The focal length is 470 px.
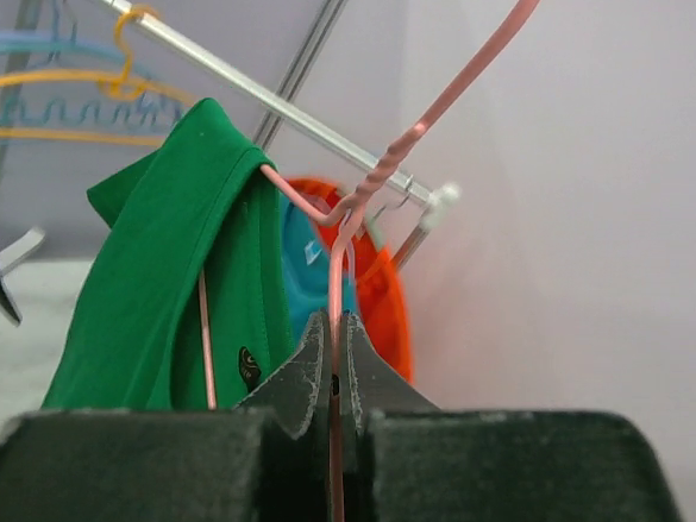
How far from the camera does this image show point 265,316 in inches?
7.44

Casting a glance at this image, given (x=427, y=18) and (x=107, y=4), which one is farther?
(x=427, y=18)

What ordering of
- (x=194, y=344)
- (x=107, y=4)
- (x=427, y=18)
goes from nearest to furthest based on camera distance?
(x=194, y=344) < (x=107, y=4) < (x=427, y=18)

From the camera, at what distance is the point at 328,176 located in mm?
923

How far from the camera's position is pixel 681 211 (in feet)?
1.825

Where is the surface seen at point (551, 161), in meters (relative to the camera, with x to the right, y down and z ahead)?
(0.287, -0.141, 0.655)

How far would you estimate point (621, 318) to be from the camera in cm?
60.0

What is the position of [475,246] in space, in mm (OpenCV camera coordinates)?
(200, -22, 733)

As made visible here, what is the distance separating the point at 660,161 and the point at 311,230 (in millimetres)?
453

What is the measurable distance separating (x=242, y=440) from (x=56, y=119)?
730 mm

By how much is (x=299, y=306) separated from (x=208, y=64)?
31.7cm

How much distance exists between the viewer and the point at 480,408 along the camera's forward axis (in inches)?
28.77

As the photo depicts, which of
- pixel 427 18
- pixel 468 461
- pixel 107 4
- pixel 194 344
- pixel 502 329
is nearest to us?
pixel 468 461

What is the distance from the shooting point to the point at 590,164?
2.040 feet

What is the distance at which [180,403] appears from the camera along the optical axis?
190mm

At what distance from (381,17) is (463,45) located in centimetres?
18.9

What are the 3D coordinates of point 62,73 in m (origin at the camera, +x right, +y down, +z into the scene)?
(-0.351, -0.231, 0.562)

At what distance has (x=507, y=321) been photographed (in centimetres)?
70.0

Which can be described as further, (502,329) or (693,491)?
(502,329)

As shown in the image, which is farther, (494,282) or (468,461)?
(494,282)

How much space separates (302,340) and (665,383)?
61.8 cm

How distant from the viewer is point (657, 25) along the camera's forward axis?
56.9cm

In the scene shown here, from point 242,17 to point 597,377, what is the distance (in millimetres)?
811
